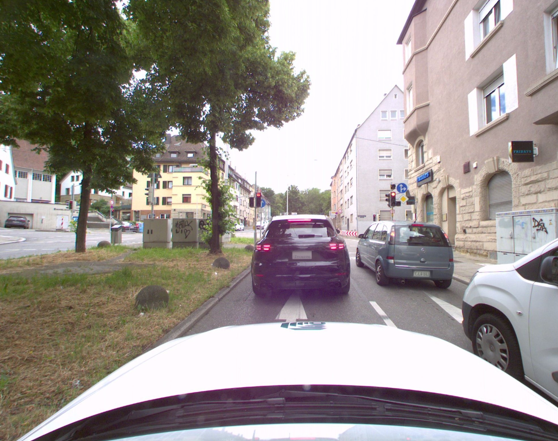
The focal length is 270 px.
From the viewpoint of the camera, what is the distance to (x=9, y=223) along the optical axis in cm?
3290

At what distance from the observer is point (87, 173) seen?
10.3 metres

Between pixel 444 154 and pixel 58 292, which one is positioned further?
pixel 444 154

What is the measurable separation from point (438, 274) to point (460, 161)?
803 centimetres

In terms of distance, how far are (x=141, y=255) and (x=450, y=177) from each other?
1345 cm

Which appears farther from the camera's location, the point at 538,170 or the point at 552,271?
the point at 538,170

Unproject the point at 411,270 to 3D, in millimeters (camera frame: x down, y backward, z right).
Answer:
(1098, -5969, 2998)

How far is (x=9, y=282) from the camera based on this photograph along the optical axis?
535 cm

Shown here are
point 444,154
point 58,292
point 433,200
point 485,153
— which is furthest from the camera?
point 433,200

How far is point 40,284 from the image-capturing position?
5247 mm

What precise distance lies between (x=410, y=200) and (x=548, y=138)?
9155 mm

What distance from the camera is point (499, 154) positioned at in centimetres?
896

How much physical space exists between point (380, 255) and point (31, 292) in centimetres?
659

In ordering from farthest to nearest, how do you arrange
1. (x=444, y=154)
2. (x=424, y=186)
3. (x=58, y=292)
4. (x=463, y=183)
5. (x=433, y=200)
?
(x=424, y=186) → (x=433, y=200) → (x=444, y=154) → (x=463, y=183) → (x=58, y=292)

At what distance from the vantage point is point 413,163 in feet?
54.2

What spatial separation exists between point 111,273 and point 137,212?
171 feet

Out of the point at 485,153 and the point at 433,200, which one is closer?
the point at 485,153

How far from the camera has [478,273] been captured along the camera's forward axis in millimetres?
2833

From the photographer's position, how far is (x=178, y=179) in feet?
160

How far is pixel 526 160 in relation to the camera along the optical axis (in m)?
7.53

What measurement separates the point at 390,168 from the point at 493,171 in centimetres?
2722

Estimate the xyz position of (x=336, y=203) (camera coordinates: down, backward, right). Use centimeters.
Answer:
(-396, -6253, 1356)

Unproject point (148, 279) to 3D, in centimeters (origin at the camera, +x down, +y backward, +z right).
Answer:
(123, -609, -274)
